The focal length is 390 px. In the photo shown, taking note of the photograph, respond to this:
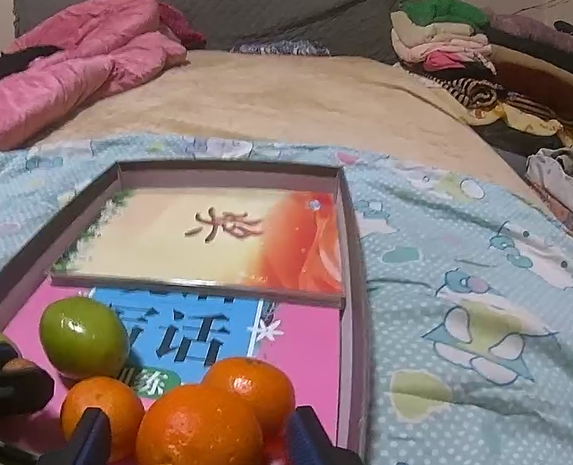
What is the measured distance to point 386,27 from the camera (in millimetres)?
1727

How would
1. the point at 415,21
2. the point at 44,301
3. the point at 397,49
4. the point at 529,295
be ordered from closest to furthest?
the point at 44,301, the point at 529,295, the point at 415,21, the point at 397,49

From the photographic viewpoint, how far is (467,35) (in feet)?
4.352

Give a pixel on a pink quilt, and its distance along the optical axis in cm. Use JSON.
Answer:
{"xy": [79, 62], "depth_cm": 78.5}

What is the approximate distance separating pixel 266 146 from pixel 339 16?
1628 mm

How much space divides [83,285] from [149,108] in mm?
530

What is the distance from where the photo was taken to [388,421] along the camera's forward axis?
0.552 ft

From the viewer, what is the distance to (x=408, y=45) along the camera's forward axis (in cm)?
158.4

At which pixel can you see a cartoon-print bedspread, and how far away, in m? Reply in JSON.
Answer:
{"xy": [491, 377], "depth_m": 0.185}

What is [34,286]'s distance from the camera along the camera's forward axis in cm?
23.5

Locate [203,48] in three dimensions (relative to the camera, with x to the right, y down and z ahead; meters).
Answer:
(-0.367, -0.960, 1.810)

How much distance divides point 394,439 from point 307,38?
193.5 cm

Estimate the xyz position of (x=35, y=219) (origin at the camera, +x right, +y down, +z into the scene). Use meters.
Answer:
(-0.230, -0.022, 0.309)

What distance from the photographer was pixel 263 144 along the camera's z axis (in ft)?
1.539

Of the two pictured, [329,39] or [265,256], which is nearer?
[265,256]

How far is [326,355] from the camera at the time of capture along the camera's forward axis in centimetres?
20.1

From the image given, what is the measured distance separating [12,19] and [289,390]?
2789 millimetres

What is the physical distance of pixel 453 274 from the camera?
10.25 inches
